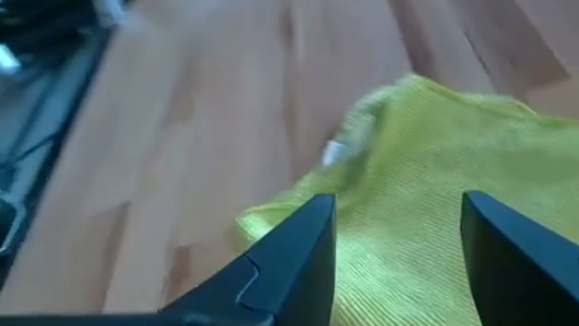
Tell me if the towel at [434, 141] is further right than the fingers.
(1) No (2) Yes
2

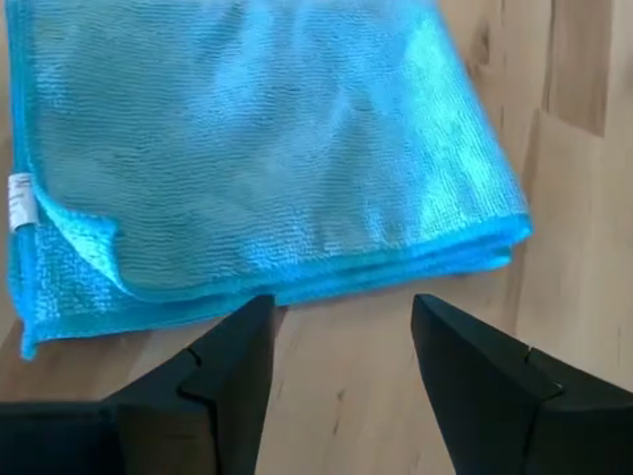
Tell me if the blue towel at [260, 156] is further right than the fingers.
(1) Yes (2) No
2

